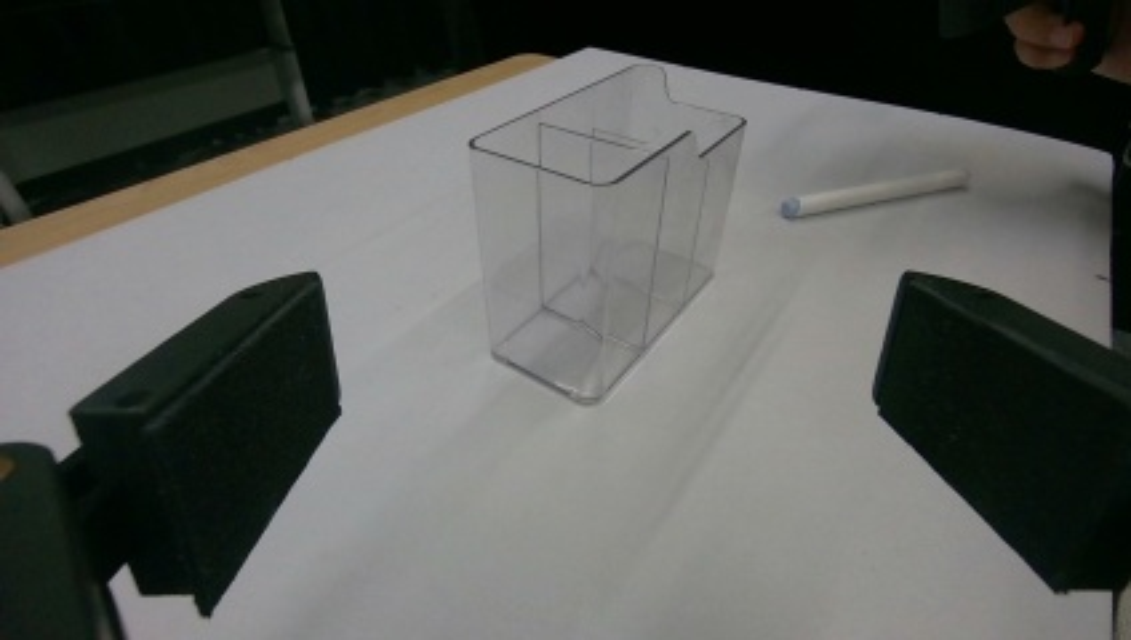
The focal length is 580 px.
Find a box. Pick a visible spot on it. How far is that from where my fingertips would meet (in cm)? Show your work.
Where the fingertips would meet: pixel (591, 295), depth ≈ 10.8 cm
Box: pixel (606, 241), depth ≈ 19.8 cm
Ahead = object depth - fingertip depth = 19.8 - 10.8 = 9.0 cm
Right of the fingertips ≈ 0.9 cm
Down from the fingertips ≈ -2.2 cm
Straight-line distance = √(ahead² + right² + down²) = √(9.0² + 0.9² + (-2.2)²) = 9.3 cm
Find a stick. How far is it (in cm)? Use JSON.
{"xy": [876, 193], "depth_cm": 38.4}
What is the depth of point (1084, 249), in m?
0.344
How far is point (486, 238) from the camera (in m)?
0.229
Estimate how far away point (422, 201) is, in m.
0.400
